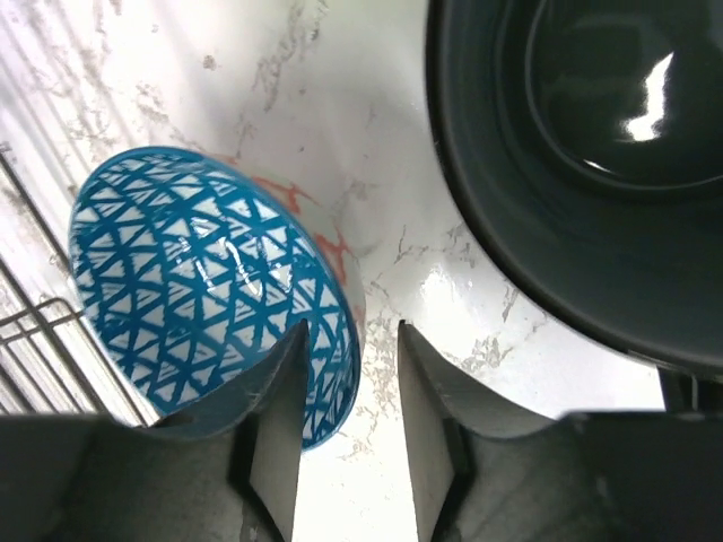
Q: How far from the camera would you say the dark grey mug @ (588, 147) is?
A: I'd say 13.4 centimeters.
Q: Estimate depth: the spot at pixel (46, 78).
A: Somewhere near 20.8 centimeters.
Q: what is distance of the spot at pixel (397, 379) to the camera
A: 20.2 centimeters or so.
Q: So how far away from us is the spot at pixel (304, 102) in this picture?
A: Approximately 16.4 centimeters.
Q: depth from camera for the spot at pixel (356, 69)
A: It's 15.1 centimeters away.
